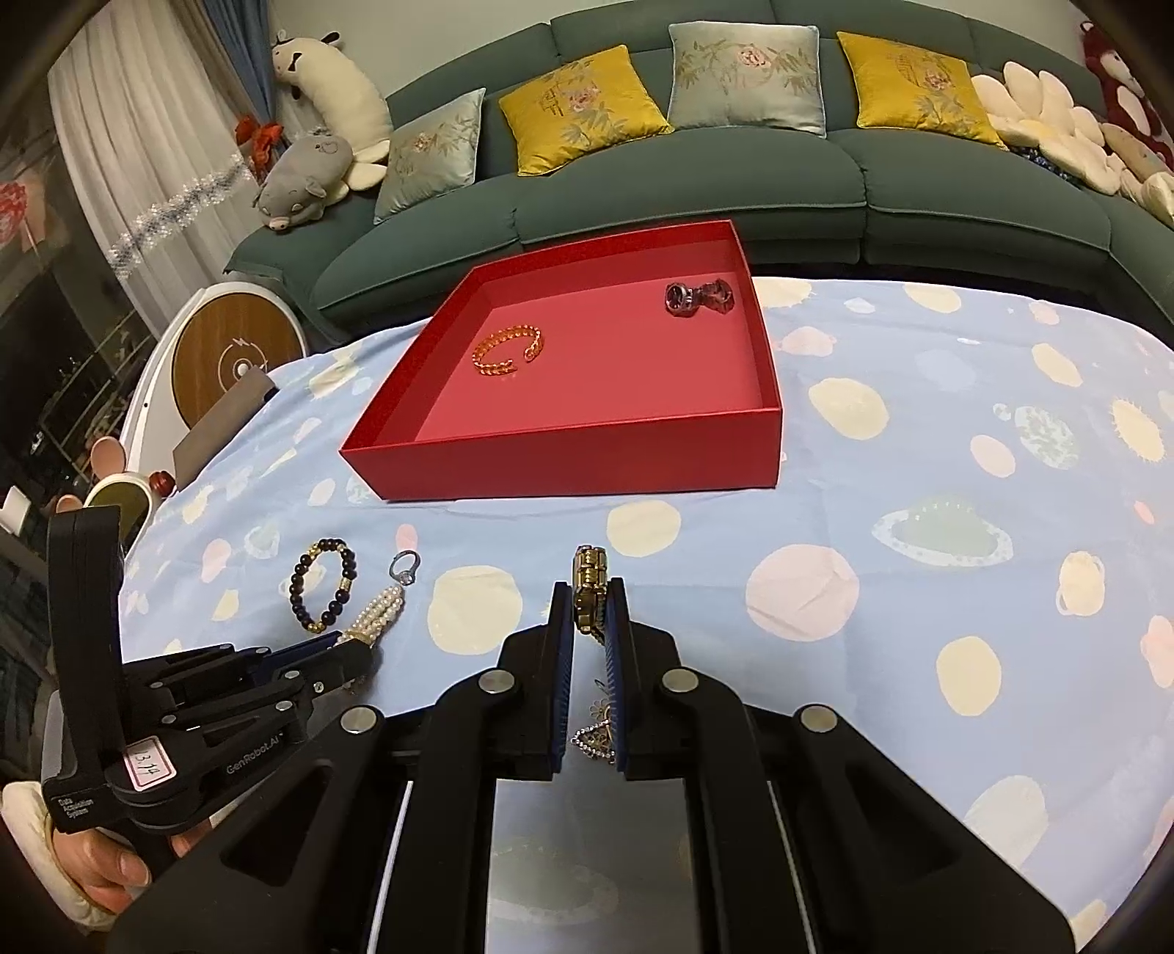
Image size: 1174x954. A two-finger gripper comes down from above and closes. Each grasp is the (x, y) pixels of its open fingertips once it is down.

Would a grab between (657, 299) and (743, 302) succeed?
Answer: Yes

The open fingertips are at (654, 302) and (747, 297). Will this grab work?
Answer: Yes

